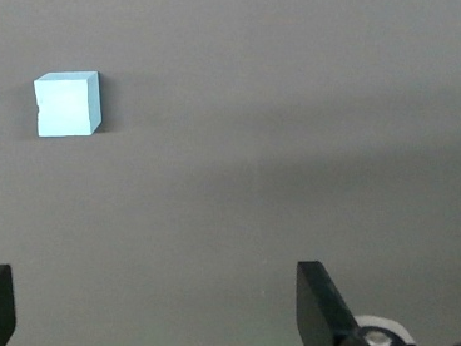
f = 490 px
Input: Please tell me if, in the camera image, the end effector must shift up or down to be aimed at the blue block.
Output: Up.
Input: What lateral offset do the fingertips have to make up to be aligned with the blue block in mm?
Output: 118mm left.
Input: how far ahead of the gripper tips is the blue block along its axis
I need it in mm.
Output: 360mm.
